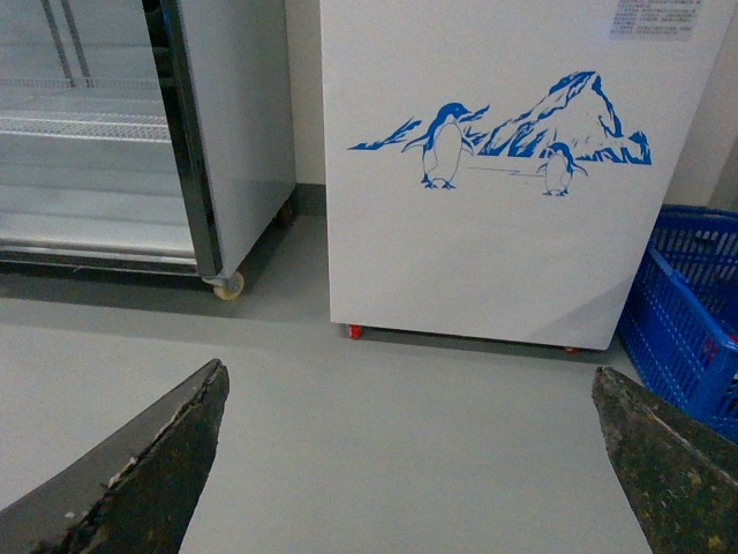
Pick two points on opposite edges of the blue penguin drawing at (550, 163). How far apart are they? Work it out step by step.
True span ~ 6.7 cm
Opposite edges: (542, 151), (567, 186)
Span in pixels = sqrt((567 - 542)**2 + (186 - 151)**2) = 43 px
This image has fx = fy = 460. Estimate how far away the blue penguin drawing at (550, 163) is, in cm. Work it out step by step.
Distance from the camera = focal length * true span / span in pixels = 460 * 6.7 / 43 = 71.7 cm
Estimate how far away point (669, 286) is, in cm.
78.3
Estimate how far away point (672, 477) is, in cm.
7.7
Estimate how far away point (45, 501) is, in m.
0.061
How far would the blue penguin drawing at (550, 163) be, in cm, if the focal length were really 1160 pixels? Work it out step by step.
Distance from the camera = focal length * true span / span in pixels = 1160 * 6.7 / 43 = 180.7 cm
